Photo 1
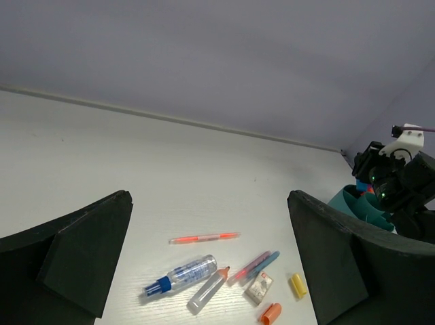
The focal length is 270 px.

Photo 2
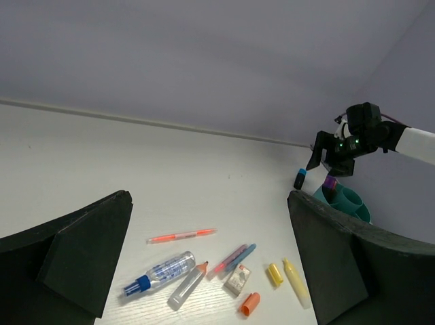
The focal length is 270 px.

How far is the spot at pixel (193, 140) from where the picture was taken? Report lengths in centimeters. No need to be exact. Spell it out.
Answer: Seventy-eight centimetres.
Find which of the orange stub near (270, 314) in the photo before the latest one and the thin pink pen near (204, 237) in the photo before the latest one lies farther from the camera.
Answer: The thin pink pen.
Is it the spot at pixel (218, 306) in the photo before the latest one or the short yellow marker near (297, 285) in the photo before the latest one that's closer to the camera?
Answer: The spot at pixel (218, 306) in the photo before the latest one.
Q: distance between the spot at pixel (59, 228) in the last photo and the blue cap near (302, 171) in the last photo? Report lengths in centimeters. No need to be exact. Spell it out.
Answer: Eighty-two centimetres.
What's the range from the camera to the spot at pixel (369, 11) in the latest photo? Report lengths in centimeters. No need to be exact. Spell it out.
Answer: Seventy-six centimetres.
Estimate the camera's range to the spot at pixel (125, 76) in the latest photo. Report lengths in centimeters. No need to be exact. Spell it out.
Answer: Sixty-eight centimetres.
